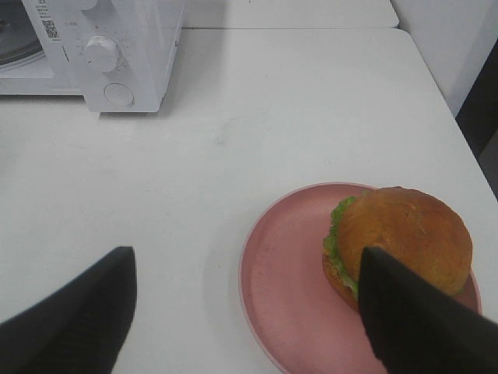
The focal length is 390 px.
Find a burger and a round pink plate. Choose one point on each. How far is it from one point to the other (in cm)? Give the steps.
Burger: pixel (401, 242), depth ≈ 28.6 cm
Round pink plate: pixel (284, 289), depth ≈ 36.3 cm
Gap across the image ≈ 9.7 cm
Depth gap = 36.3 − 28.6 = 7.7 cm
Total distance = √(gap across the image² + depth gap²) = √(9.7² + 7.7²) = 12.4 cm
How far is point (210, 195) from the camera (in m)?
0.45
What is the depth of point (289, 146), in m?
0.50
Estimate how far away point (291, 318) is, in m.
0.35
